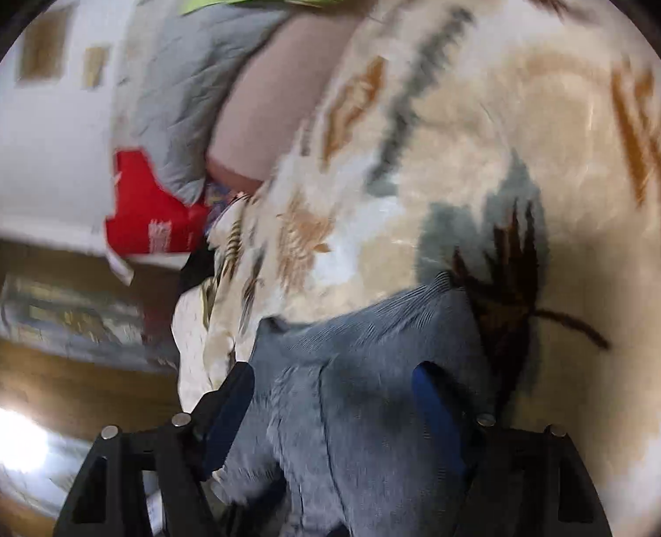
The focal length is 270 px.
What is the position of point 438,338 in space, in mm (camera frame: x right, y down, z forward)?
(46, 29, 105)

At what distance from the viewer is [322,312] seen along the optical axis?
0.212 meters

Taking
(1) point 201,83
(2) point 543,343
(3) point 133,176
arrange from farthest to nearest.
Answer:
(3) point 133,176
(1) point 201,83
(2) point 543,343

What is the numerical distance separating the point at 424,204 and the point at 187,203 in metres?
0.722

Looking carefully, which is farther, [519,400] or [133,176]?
[133,176]

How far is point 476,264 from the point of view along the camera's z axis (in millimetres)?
108

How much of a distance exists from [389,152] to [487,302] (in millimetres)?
132

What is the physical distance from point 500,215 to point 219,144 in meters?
0.622

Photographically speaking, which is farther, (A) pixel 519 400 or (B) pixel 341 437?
(B) pixel 341 437

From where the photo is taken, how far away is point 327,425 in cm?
13.7

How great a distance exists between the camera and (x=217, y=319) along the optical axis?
514 mm

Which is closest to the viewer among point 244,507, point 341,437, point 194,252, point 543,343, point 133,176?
point 543,343

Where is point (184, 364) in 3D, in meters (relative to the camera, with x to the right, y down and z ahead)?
(-0.415, 0.264, 0.647)

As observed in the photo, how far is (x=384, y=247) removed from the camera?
15.1cm

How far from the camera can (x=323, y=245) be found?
24.1 cm

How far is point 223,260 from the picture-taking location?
708 millimetres

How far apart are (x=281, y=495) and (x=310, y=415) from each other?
0.133 m

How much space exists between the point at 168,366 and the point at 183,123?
3.628ft

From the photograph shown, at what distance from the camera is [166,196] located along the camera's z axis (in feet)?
2.131

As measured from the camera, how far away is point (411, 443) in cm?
9.5

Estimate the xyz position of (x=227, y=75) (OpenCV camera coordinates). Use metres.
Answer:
(-0.200, -0.389, 0.406)

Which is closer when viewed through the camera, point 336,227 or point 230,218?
point 336,227

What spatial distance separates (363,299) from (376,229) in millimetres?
44
